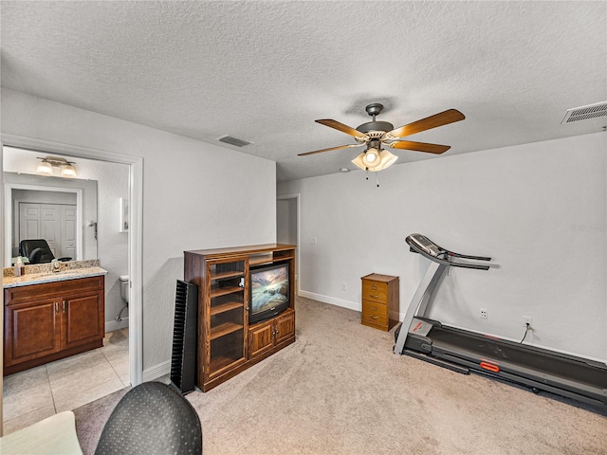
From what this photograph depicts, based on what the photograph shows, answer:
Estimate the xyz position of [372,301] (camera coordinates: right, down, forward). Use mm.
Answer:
(999, 1082, 3738)

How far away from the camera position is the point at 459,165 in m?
3.43

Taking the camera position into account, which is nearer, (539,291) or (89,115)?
(89,115)

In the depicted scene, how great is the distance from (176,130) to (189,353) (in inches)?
83.4

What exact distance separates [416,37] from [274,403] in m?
2.69

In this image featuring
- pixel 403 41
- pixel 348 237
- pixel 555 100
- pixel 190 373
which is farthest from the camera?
pixel 348 237

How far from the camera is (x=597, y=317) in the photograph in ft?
8.75

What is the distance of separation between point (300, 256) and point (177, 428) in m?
4.49

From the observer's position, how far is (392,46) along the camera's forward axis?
1339 mm

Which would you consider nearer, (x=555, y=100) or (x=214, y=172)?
(x=555, y=100)

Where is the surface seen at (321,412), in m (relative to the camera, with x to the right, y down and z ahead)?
(0.14, 1.49, 2.06)

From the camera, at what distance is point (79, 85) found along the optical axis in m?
1.72

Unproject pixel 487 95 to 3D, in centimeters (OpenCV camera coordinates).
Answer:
(132, -95, 184)

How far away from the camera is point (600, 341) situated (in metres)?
2.66

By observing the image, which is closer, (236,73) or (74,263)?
(236,73)

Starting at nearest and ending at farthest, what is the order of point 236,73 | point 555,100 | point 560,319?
point 236,73, point 555,100, point 560,319

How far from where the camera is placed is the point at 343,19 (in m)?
1.16

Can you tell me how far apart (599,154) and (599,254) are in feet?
3.33

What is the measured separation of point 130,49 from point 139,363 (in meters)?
2.53

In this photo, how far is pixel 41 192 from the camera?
308cm

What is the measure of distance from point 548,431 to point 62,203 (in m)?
5.32

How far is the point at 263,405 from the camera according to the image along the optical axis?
2137 millimetres

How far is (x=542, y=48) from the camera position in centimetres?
134
